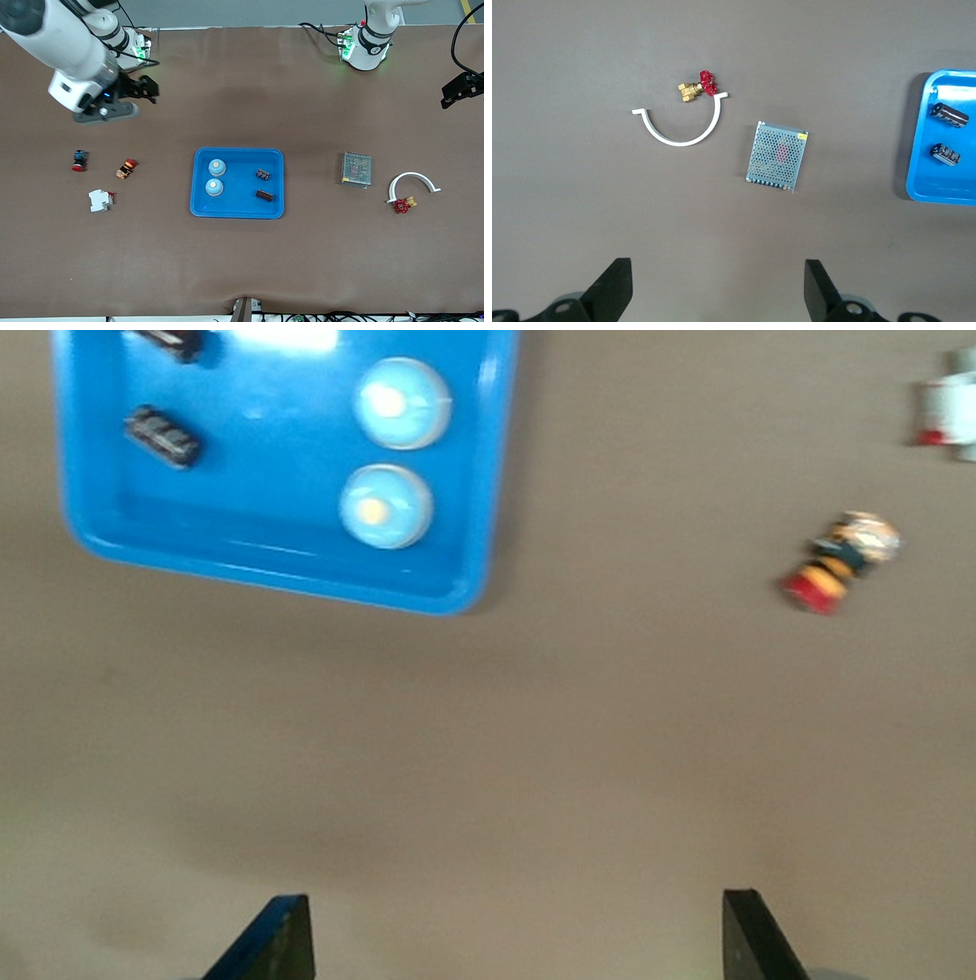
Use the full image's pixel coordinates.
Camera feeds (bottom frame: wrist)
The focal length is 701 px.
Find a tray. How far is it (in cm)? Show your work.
Position in the image: (471, 587)
Opposite edges: (54, 371), (506, 432)
Size in pixels = √((506 - 54)² + (432 - 371)²) = 456 px
True size ≈ 33.8 cm
Distance = focal length · true size / size in pixels = 701 · 33.8 / 456 = 52.0 cm
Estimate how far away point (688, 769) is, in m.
0.60
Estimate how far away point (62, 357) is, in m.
0.51
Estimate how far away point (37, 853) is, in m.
0.68
